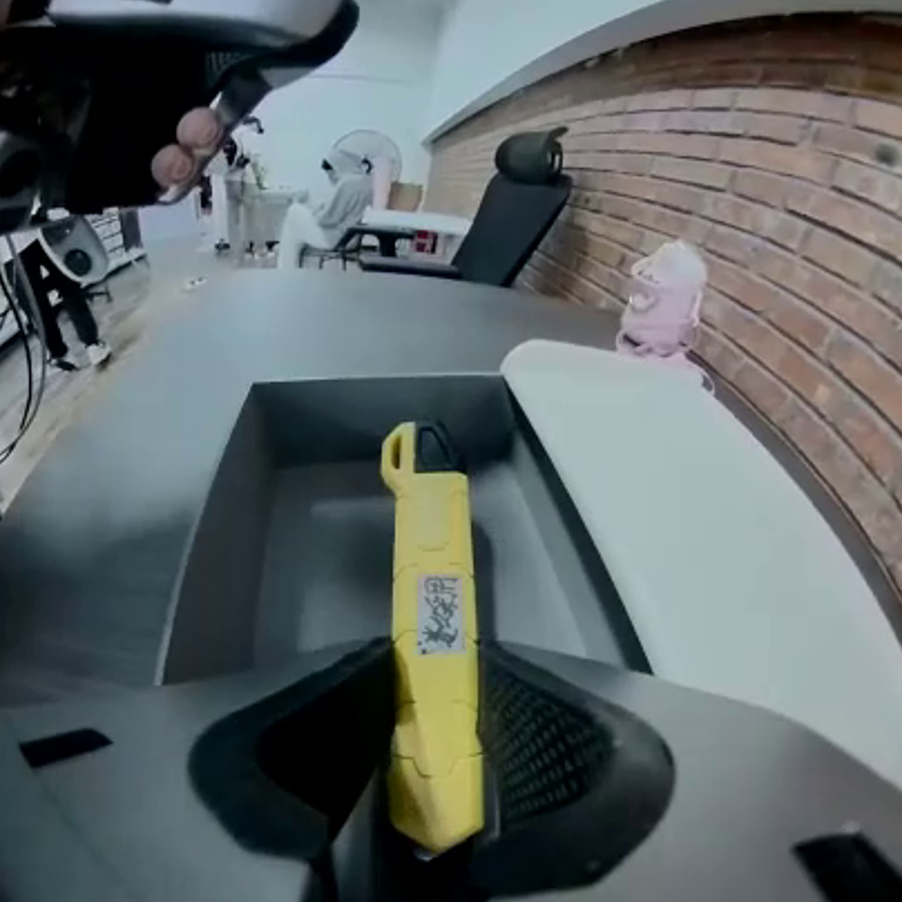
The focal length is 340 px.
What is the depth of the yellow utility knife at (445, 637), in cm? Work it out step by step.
Actual span ≈ 2.8 cm
Edge pixels: (390, 639), (477, 637)
Span in the image = √((477 - 390)² + (639 - 637)²) = 87 px
Distance from the camera = focal length · actual span / span in the image = 340 · 2.8 / 87 = 10.9 cm
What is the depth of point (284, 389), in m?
0.151
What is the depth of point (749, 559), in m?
0.092
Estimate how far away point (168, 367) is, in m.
0.241
